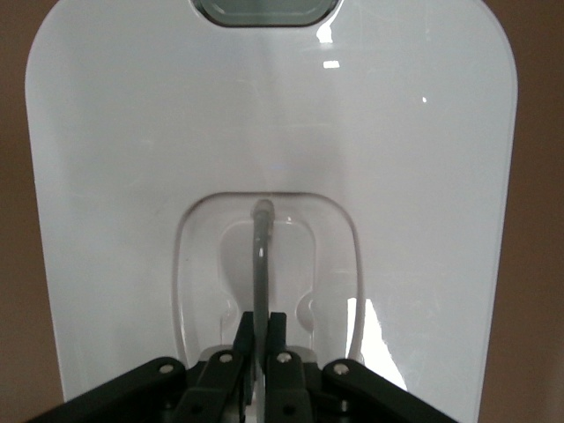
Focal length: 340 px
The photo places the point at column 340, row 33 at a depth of 5.7 inches.
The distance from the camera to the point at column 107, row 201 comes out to 6.4 inches.
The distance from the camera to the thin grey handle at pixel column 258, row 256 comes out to 6.4 inches.
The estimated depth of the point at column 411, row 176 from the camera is 6.3 inches.
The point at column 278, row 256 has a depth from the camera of 6.7 inches.
